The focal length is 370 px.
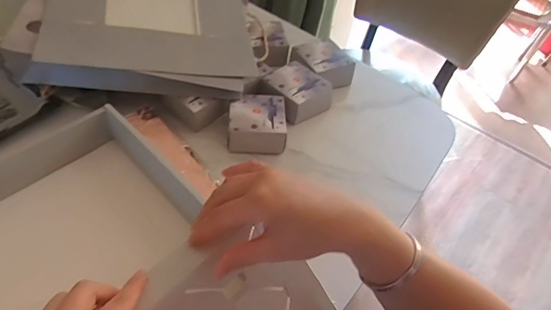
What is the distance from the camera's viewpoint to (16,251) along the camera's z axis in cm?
48.7

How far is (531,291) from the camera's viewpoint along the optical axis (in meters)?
1.256

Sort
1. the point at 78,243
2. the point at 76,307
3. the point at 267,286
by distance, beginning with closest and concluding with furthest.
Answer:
the point at 76,307 < the point at 267,286 < the point at 78,243

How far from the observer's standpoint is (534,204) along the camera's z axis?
1.484m

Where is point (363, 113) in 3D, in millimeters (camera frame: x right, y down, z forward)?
(148, -71, 657)

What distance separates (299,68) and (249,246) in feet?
1.377

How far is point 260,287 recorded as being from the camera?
0.385 metres

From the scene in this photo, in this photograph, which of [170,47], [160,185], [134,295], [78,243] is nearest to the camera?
[134,295]

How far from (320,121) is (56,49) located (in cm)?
41.4

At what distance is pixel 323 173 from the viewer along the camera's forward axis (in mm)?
582

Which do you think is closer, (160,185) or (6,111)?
(160,185)

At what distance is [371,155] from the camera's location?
0.599m

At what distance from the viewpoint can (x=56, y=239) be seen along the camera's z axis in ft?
1.704

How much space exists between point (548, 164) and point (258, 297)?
1.583m

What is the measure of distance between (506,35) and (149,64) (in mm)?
2043

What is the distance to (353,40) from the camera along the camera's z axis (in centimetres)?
175.8

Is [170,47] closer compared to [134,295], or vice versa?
[134,295]

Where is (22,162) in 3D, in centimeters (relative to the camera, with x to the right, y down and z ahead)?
(-35.7, 1.0, 49.9)

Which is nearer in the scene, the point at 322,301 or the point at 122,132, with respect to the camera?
the point at 322,301

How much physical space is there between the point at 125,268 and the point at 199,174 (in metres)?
0.190

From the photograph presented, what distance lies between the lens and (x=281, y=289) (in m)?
0.395

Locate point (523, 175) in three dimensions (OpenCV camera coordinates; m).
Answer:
(0.928, 0.077, 1.496)

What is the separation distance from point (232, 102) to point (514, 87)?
6.024 ft
